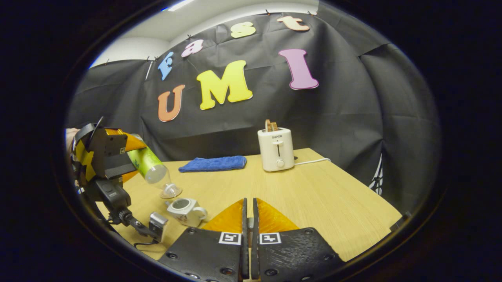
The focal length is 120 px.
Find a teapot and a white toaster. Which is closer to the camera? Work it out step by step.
Teapot: pixel (184, 210), depth ≈ 17.5 cm
White toaster: pixel (276, 149), depth ≈ 43.6 cm
Depths: 17.5 < 43.6
Answer: teapot
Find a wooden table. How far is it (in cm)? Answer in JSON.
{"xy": [313, 195], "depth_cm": 25.7}
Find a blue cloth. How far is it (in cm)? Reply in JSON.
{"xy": [213, 163], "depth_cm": 59.8}
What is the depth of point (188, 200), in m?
0.208
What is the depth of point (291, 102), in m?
0.592
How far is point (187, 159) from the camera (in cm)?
81.8
